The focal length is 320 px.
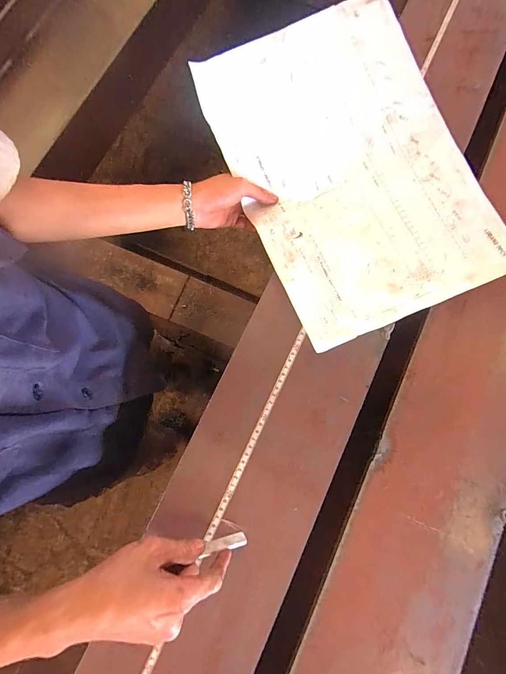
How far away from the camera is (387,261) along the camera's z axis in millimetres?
428

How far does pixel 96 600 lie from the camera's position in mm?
276

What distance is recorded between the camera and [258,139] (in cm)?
43.1

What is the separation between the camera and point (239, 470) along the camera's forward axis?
414 mm

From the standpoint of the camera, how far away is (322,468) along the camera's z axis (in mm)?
418

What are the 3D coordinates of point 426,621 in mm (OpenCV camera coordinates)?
(204, 333, 413)

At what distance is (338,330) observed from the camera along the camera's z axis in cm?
41.7

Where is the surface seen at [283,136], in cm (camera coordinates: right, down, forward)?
(4.2, -28.0, 43.2)

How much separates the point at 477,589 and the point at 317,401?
0.28 meters

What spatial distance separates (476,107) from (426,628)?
77.1 centimetres

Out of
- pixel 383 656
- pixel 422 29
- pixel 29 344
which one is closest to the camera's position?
pixel 29 344

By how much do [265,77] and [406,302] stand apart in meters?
0.35

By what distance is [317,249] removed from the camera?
42.9 centimetres

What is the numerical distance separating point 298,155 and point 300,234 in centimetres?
11.4

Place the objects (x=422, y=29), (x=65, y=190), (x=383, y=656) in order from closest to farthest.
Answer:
(x=65, y=190)
(x=383, y=656)
(x=422, y=29)

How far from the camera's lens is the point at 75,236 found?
385 millimetres

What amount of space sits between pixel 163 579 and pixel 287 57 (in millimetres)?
613

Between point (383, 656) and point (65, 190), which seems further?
point (383, 656)

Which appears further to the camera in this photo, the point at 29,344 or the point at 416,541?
the point at 416,541

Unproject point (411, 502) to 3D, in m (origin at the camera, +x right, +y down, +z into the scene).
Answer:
(0.199, 0.205, 0.429)

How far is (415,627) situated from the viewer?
1.352 feet

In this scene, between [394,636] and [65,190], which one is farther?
[394,636]

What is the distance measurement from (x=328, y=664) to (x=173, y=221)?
56.5 centimetres
